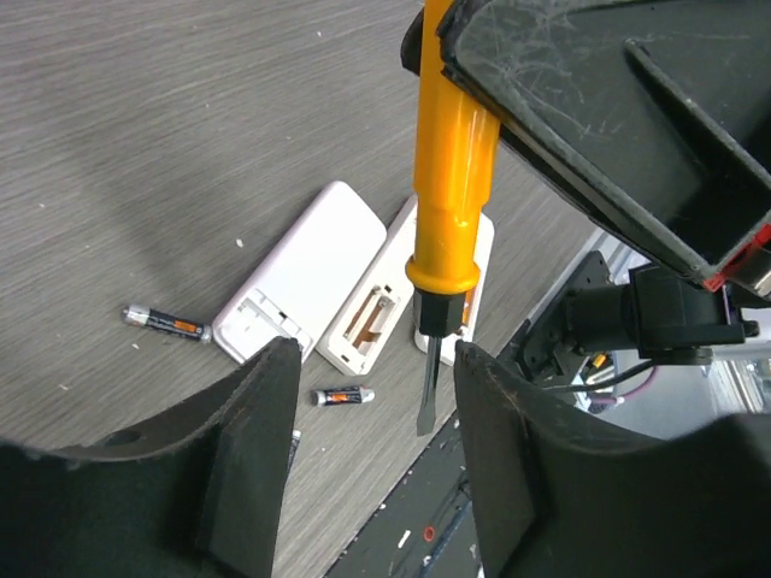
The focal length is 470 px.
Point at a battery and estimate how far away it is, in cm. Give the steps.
Pixel: (140, 316)
Endpoints: (123, 312), (211, 334)
Size in the image = sqrt((211 - 123)**2 + (334 - 312)**2) = 91 px
Physical size ~ 4.4 cm
Depth = focal length * physical size / size in the image = 470 * 4.4 / 91 = 22.7 cm
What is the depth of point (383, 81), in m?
0.371
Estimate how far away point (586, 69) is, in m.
0.089
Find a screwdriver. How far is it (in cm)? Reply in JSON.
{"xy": [455, 145], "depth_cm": 9.6}
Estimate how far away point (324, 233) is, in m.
0.296
